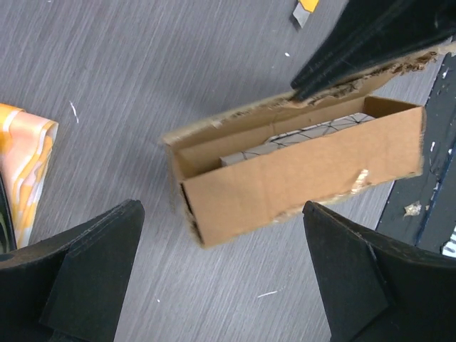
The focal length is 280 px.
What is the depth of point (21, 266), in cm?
6.3
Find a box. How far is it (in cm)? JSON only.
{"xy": [233, 199], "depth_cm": 23.8}
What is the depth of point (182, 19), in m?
0.300
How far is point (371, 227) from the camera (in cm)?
34.7
